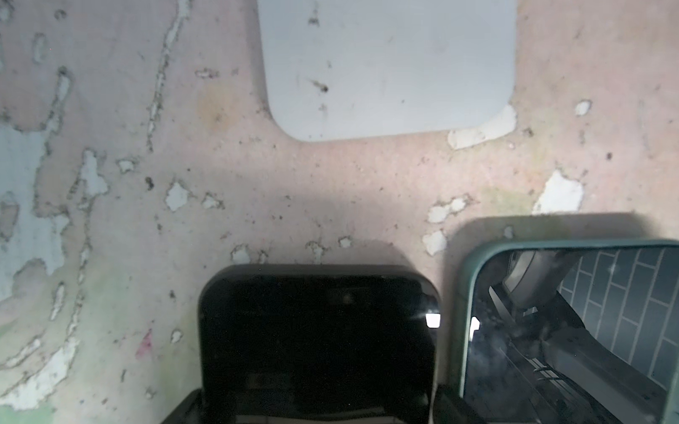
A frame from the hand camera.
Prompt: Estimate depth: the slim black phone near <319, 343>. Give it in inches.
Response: approx. 3.2 inches

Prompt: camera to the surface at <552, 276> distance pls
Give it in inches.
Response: approx. 3.7 inches

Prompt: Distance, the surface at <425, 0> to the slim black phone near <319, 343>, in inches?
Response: approx. 3.6 inches

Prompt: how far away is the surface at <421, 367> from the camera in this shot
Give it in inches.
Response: approx. 3.4 inches

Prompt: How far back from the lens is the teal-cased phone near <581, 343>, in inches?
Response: approx. 3.8 inches

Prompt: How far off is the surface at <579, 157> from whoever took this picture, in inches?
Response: approx. 3.8 inches

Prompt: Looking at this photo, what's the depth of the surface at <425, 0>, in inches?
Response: approx. 3.1 inches

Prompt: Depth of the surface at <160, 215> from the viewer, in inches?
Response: approx. 3.2 inches

